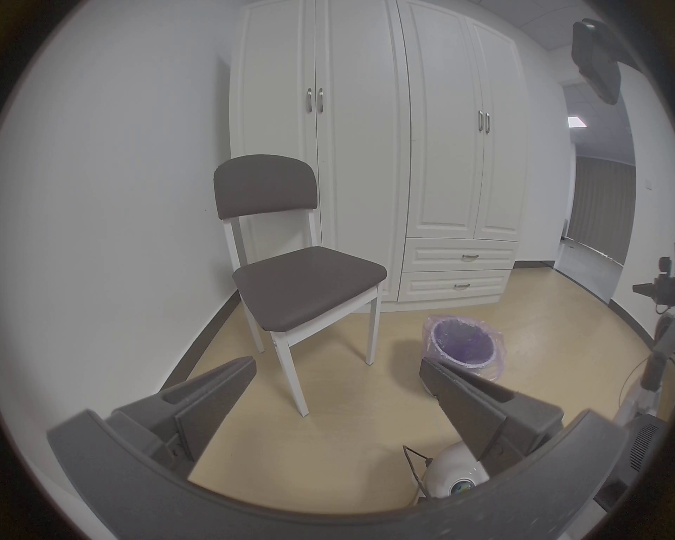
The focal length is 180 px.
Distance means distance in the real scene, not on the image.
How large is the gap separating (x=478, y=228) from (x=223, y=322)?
1.509 metres

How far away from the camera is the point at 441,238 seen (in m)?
0.830

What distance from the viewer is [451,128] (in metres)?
0.607

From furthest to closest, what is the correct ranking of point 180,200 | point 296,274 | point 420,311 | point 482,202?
point 420,311 > point 482,202 > point 180,200 > point 296,274

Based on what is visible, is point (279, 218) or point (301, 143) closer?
point (301, 143)

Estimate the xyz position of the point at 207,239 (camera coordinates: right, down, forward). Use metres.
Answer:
(-0.683, -0.164, 0.829)

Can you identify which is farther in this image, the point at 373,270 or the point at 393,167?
the point at 393,167

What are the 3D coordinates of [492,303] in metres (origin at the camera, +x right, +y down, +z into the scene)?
(1.074, 0.227, 1.014)

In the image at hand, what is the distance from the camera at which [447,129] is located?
610mm

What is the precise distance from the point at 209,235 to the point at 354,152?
830 mm

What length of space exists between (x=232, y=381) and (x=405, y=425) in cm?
66.4

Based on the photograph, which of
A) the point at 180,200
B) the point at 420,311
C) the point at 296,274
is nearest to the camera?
the point at 296,274

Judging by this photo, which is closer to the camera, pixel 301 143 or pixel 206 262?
pixel 301 143

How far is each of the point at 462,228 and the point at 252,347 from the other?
1204 mm

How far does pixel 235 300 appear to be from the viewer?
1.083m

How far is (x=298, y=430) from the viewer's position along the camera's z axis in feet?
1.531

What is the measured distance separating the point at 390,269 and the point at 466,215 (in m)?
0.485

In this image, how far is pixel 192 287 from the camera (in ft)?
2.368

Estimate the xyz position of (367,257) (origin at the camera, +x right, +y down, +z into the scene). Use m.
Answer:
(0.151, -0.065, 0.880)

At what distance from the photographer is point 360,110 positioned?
1.966 feet

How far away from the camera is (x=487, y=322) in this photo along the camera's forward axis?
0.860 meters

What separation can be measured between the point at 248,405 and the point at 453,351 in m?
0.789

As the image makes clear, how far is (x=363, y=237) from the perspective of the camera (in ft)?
2.743
